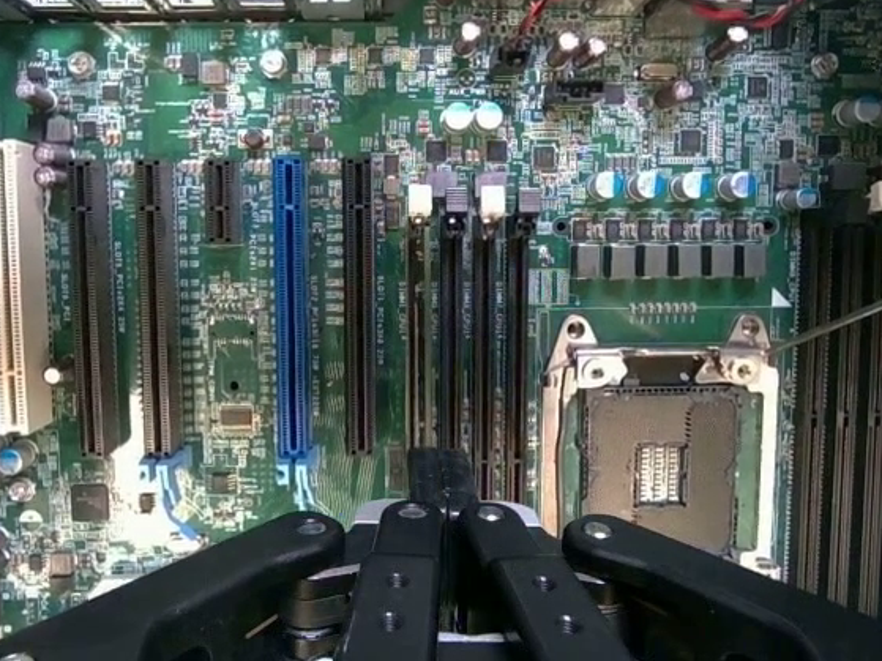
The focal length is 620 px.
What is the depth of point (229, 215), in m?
0.187
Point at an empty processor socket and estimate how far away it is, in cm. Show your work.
Location: (666, 451)
Edges: (582, 454), (734, 471)
Apparent span = √((734 − 582)² + (471 − 454)²) = 153 px
Physical span ≈ 5.1 cm
Depth = focal length × physical span / apparent span = 620 × 5.1 / 153 = 20.7 cm
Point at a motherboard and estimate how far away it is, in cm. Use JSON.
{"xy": [250, 382], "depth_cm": 19.8}
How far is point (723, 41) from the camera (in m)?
0.184
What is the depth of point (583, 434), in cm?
19.9
